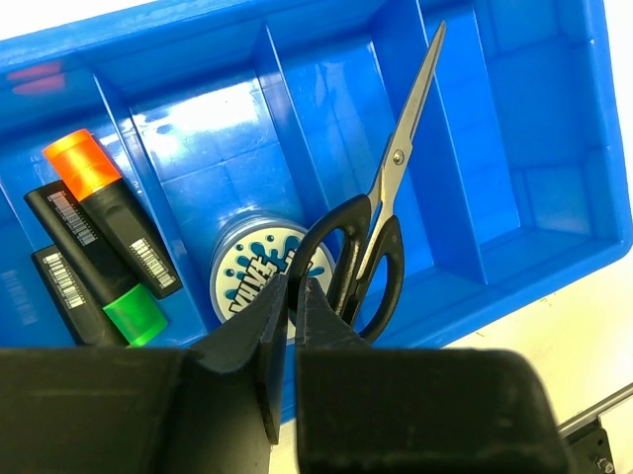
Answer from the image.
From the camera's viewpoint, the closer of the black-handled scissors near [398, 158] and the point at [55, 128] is the black-handled scissors near [398, 158].
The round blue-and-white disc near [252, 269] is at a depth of 0.188 m.
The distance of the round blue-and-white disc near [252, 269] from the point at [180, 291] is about 0.082 m.
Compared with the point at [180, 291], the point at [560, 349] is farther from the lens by 0.097 m.
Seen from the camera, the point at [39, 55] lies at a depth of 0.145 m.
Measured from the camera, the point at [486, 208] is 0.297 m away.
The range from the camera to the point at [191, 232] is 0.246 m.
